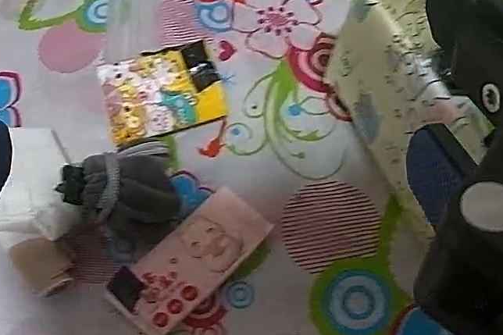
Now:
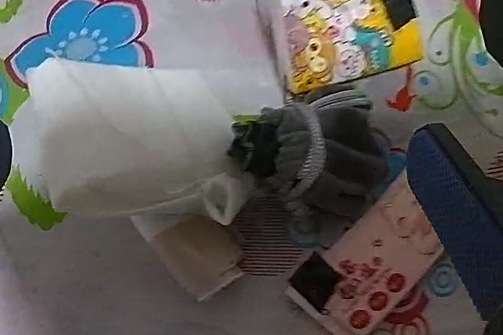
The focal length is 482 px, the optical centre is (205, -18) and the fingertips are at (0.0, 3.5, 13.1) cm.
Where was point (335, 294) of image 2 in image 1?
[141, 299]
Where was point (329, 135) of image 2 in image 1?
[128, 176]
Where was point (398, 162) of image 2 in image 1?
[199, 198]
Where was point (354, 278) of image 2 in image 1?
[155, 287]
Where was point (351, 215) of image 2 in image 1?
[153, 238]
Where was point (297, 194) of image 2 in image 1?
[101, 219]
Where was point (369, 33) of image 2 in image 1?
[175, 95]
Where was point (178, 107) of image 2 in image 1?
[22, 155]
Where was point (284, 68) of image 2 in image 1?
[109, 125]
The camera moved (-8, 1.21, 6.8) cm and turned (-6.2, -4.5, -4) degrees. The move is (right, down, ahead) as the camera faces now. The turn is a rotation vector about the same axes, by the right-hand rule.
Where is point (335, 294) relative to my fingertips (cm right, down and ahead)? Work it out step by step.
In image 1: (141, 299)
Lens distortion: too large to triangulate
Estimated depth ≈ 16.1 cm
Right of the camera ≈ 5.3 cm
Down from the camera ≈ 12.7 cm
From the fingertips = (right, down, depth) − fingertips = (5.3, 12.7, 16.1) − (0.0, 3.5, 13.1) = (5.3, 9.2, 3.0) cm
Between the fingers? no
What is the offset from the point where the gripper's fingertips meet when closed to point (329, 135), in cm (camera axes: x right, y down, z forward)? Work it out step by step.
In image 1: (128, 176)
Lens distortion: too large to triangulate
Estimated depth ≈ 18.9 cm
Right of the camera ≈ 5.1 cm
Down from the camera ≈ 6.4 cm
From the fingertips = (right, down, depth) − fingertips = (5.1, 6.4, 18.9) − (0.0, 3.5, 13.1) = (5.1, 2.9, 5.8) cm
Between the fingers? no
